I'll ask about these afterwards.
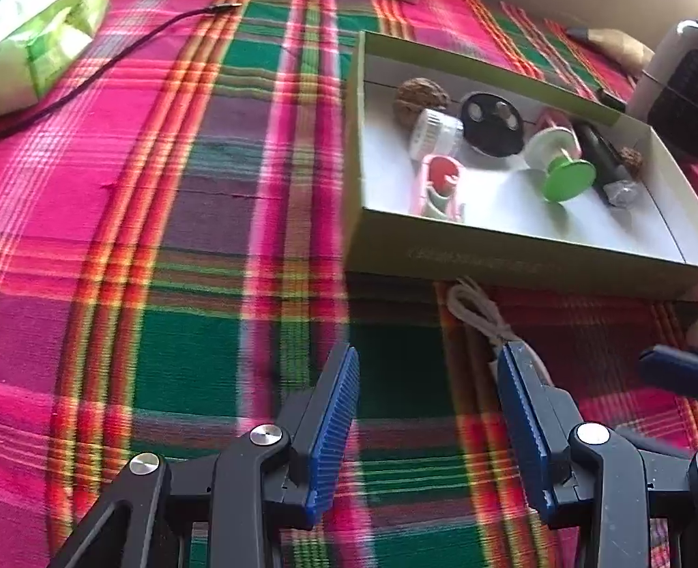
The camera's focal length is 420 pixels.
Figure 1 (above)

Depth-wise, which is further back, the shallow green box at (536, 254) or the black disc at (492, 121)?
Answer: the black disc
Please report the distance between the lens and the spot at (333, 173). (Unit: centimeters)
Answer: ~19.7 cm
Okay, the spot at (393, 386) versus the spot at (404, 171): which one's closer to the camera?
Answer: the spot at (393, 386)
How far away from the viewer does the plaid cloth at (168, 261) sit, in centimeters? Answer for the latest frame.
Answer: ~15.4 cm
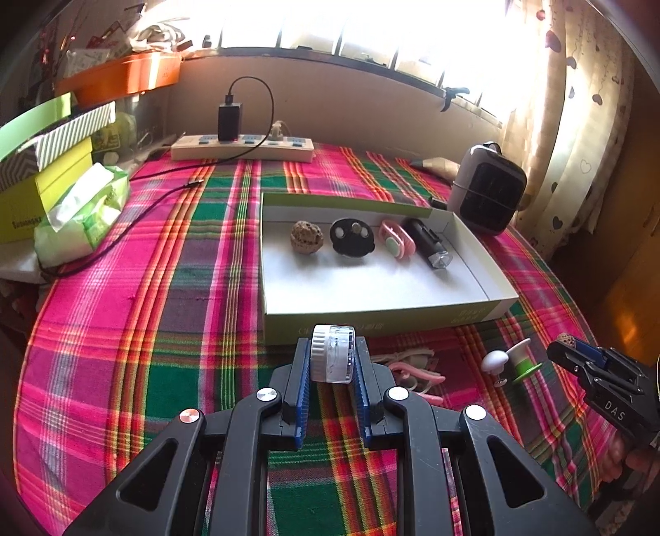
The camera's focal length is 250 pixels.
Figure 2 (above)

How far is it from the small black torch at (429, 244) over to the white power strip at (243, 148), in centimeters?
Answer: ~32.9 cm
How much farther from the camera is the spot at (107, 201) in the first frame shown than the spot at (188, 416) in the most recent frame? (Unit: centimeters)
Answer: 10.0 cm
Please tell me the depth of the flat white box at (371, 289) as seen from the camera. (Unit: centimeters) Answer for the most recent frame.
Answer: ~22.1 cm
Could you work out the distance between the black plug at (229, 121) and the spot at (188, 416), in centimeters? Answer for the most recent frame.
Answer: ~44.0 cm
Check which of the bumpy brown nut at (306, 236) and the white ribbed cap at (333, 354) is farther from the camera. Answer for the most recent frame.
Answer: the bumpy brown nut
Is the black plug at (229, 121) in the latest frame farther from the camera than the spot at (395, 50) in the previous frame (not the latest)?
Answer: yep
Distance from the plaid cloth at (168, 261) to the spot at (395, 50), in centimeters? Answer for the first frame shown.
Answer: ~17.4 cm
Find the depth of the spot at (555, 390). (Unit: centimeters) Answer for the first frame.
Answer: ~9.0 cm
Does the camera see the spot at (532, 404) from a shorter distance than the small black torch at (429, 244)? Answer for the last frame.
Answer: yep
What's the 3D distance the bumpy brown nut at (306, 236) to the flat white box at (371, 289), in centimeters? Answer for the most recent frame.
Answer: ~7.3 cm
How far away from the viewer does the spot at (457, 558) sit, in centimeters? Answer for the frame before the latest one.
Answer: ~11.6 cm
